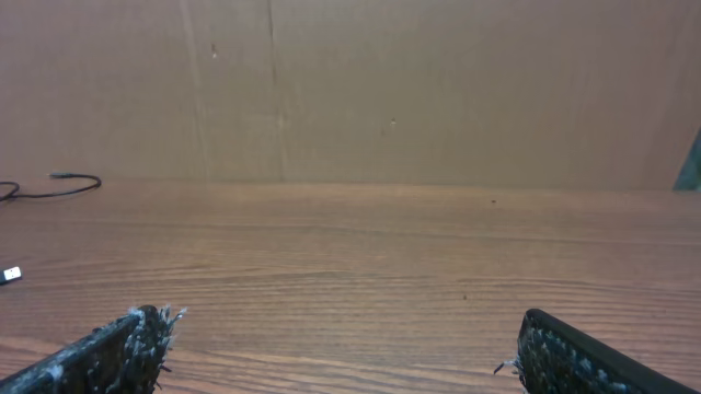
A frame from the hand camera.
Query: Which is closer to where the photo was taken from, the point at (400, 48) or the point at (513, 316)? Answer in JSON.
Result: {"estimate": "point at (513, 316)"}
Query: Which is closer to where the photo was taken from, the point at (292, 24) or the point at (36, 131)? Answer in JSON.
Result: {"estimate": "point at (292, 24)"}
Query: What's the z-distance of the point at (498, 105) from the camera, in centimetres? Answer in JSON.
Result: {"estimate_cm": 56.2}
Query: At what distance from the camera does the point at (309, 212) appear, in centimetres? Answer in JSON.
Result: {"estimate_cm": 53.8}
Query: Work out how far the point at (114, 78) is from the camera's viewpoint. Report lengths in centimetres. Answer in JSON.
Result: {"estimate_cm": 60.6}
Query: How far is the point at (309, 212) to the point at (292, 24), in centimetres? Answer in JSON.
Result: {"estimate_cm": 29.1}
